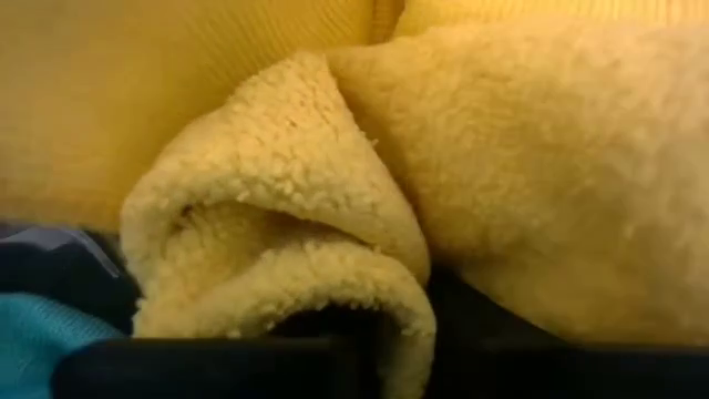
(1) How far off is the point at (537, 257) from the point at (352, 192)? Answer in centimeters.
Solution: 3.8
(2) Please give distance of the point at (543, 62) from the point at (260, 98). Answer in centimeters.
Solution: 5.4
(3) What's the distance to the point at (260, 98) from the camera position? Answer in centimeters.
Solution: 7.2
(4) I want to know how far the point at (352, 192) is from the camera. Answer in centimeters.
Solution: 6.3
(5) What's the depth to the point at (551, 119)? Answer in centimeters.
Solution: 6.3
